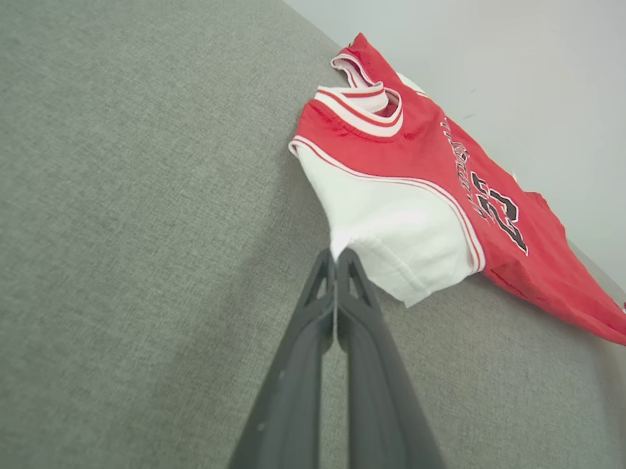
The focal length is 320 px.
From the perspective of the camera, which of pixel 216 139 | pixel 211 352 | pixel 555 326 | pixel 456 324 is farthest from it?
pixel 555 326

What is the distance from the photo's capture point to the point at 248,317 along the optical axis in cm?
14.8

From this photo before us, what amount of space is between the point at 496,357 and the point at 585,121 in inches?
22.19

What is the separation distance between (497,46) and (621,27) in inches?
7.06

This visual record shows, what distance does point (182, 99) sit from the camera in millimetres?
182

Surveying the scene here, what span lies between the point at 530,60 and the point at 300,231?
55.1 cm

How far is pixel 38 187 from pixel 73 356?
0.225ft

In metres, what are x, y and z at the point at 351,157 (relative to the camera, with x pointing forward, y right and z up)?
(0.211, 0.026, 0.052)

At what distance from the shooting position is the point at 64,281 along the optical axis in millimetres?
122

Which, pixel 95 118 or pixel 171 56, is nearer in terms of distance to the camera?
pixel 95 118

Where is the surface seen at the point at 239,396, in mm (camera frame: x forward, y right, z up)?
(135, -30, -67)

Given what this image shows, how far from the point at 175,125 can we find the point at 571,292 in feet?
1.105

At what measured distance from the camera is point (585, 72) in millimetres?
476

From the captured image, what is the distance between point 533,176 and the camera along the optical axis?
2.062 feet

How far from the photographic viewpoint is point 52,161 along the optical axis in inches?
5.35

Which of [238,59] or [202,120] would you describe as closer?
[202,120]

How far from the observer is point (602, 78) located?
18.71 inches

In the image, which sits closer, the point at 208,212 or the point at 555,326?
the point at 208,212

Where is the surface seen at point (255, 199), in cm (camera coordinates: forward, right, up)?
(17.4, -3.1, 1.9)

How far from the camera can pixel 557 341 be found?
0.266m

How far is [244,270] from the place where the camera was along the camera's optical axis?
15.5 cm

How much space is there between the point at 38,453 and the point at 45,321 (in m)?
0.043

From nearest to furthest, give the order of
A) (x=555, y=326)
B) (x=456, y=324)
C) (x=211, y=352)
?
1. (x=211, y=352)
2. (x=456, y=324)
3. (x=555, y=326)
